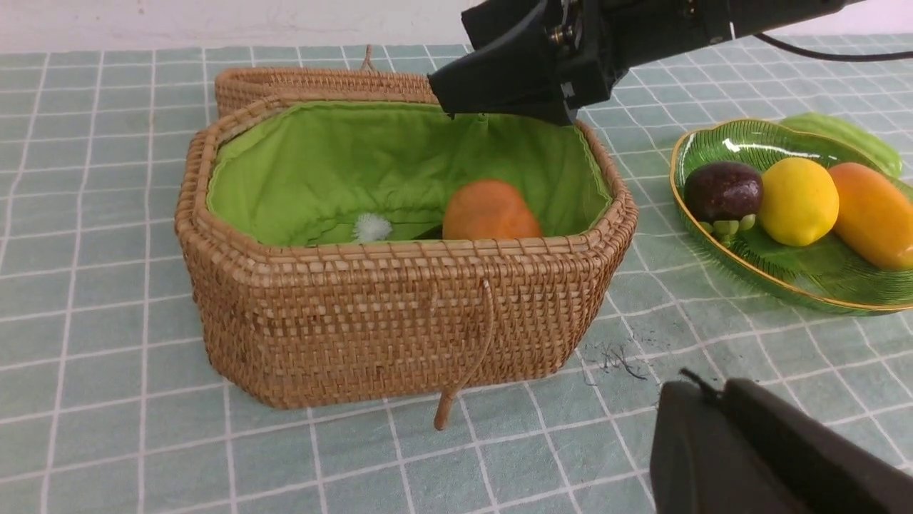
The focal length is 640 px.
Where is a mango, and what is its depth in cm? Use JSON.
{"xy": [873, 227], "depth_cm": 53.2}
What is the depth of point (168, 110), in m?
0.611
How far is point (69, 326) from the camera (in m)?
0.429
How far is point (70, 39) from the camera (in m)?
0.653
